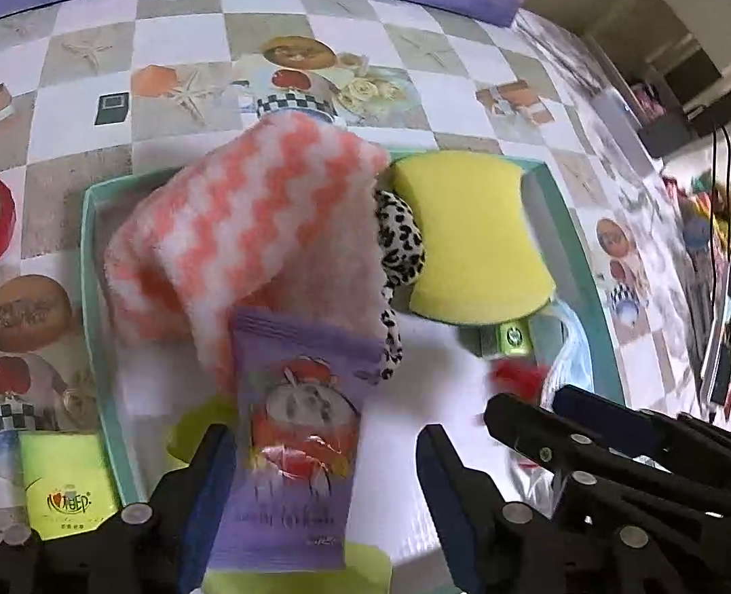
Of the pink-and-white cloth near <250, 240> and the lime cloth near <304, 584>, the one farther from the camera is the lime cloth.
Measured from the camera, the teal tray near <94, 295> is 15.2cm away.
The checked tablecloth near <66, 64> has a depth from the camera of 19.6cm.
The range from the camera to the purple pouch near <296, 438> is 14.8cm.
The range from the camera to the yellow-green packet near <66, 485> is 12.5cm.
Pixel <295, 100> has a depth from the camera of 24.9cm.
The depth of pixel <463, 242> is 20.9cm.
